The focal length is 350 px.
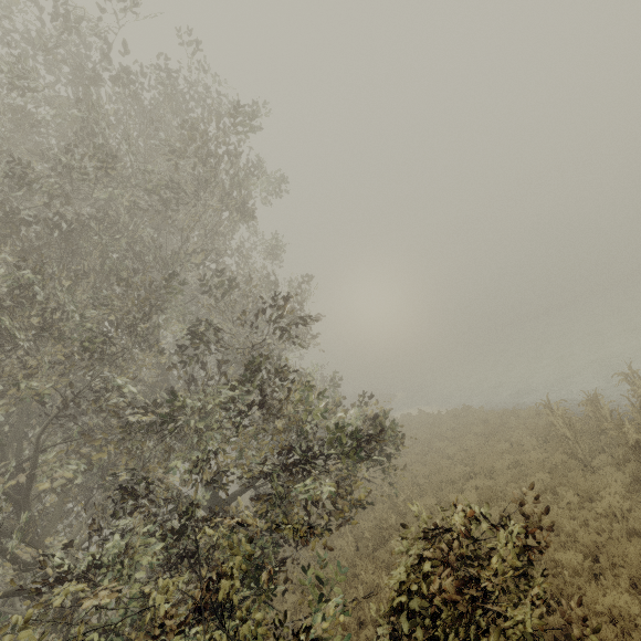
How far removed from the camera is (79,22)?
7.29 m

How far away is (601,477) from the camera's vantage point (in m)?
9.51

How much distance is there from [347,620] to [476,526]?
503 cm

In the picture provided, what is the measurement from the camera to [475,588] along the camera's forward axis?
4.31m

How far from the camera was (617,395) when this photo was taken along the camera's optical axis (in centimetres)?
1565

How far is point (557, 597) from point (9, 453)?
444 inches

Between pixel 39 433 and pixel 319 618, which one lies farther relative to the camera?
pixel 39 433

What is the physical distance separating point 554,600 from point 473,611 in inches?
137

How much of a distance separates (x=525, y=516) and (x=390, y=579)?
7.29 ft

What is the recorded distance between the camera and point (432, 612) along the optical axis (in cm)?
476

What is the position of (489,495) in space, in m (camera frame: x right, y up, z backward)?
(5.23, -5.45, -10.98)

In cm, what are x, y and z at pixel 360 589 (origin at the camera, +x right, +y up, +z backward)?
(103, -690, -898)

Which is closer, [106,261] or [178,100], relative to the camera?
[106,261]

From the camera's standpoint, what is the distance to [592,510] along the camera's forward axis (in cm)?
860

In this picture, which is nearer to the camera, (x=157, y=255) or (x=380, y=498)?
(x=157, y=255)

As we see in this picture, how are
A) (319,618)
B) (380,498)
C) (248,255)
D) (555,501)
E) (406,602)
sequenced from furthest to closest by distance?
(380,498) → (248,255) → (555,501) → (319,618) → (406,602)

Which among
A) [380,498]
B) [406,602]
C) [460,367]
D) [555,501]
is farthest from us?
[460,367]

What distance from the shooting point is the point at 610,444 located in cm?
1141

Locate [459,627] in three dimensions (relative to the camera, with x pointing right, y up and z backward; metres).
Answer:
(1.75, -3.88, -4.44)

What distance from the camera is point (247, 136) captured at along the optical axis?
8.14 meters
